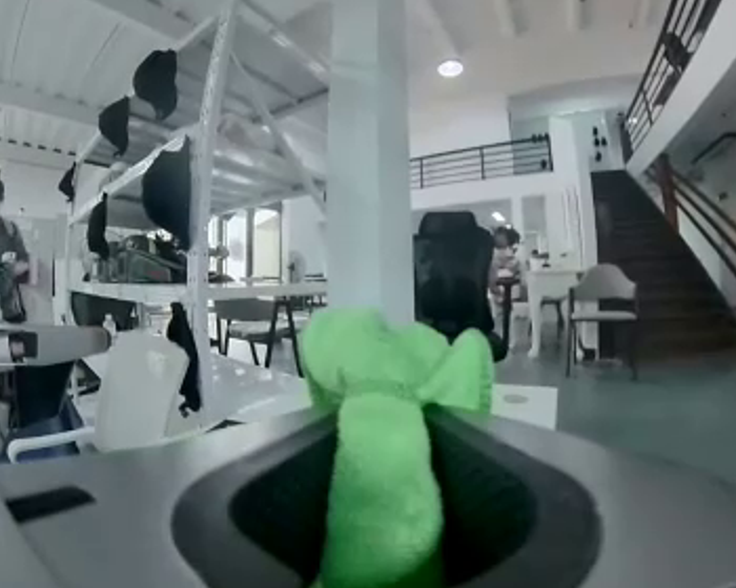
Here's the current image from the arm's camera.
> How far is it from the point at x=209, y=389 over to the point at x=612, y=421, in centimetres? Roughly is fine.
176 centimetres
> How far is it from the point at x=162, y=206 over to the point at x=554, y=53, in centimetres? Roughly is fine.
668 centimetres
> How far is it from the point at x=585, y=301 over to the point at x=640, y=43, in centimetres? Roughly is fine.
545 centimetres
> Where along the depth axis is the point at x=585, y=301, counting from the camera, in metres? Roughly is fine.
2.10 metres
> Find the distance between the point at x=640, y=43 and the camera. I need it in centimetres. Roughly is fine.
321 centimetres
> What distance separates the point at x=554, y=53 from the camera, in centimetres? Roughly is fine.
415 centimetres
